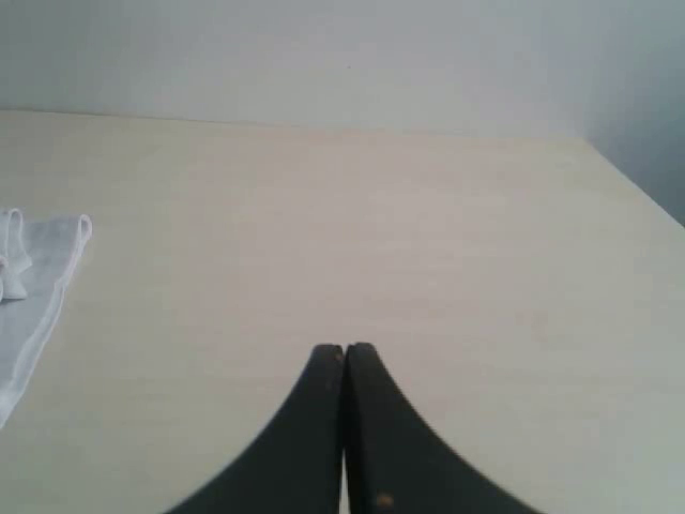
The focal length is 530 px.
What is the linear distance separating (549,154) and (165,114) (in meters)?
0.504

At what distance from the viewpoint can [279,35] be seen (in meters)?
0.620

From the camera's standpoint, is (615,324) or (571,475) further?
(615,324)

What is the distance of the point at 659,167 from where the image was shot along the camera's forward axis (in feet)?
2.574

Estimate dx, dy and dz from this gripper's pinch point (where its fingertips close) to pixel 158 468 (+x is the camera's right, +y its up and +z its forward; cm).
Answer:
(-9.8, -9.0, 16.3)

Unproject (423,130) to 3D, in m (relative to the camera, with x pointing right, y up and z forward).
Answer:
(0.112, 0.143, 0.712)

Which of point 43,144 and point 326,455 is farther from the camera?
point 43,144

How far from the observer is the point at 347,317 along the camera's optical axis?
39.9cm

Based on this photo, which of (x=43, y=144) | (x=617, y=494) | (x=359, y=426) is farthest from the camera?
(x=43, y=144)

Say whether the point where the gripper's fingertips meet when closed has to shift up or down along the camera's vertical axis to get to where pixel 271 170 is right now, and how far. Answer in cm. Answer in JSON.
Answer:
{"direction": "up", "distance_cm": 10.6}

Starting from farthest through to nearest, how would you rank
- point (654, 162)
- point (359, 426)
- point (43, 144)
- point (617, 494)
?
1. point (654, 162)
2. point (43, 144)
3. point (617, 494)
4. point (359, 426)

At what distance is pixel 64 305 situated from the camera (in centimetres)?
37.9

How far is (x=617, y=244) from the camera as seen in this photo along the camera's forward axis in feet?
1.738

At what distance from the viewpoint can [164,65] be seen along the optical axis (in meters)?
0.636

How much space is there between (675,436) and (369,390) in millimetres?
341

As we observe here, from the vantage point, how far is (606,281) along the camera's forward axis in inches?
18.78

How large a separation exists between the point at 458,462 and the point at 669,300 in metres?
0.475

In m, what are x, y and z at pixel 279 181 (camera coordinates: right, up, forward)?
(-0.065, 0.059, 0.569)

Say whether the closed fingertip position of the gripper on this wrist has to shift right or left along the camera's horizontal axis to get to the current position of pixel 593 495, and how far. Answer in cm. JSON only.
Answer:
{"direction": "right", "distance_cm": 14.1}

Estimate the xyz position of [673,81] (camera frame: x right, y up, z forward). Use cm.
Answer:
(43.4, 20.1, 69.3)

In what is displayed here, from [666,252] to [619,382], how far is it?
0.712 feet

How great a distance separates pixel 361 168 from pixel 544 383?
327 mm

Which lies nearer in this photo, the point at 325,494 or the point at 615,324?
the point at 325,494

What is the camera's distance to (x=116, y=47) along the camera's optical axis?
62.0 cm

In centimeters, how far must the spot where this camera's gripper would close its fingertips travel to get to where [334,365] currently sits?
1.9

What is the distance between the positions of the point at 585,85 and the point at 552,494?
0.551m

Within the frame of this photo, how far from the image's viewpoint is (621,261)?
0.505m
